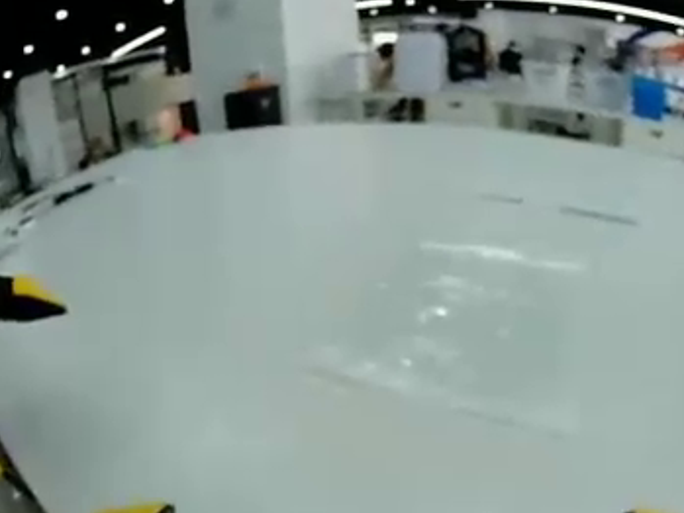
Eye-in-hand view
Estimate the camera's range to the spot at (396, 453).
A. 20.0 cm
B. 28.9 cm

A

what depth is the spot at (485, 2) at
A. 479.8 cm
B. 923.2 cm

A

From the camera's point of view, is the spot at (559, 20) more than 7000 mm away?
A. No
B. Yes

A

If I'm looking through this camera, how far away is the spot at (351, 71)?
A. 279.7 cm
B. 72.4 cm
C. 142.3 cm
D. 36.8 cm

A

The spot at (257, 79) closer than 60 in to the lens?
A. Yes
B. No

B

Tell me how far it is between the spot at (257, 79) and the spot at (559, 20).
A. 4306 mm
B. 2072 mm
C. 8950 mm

A

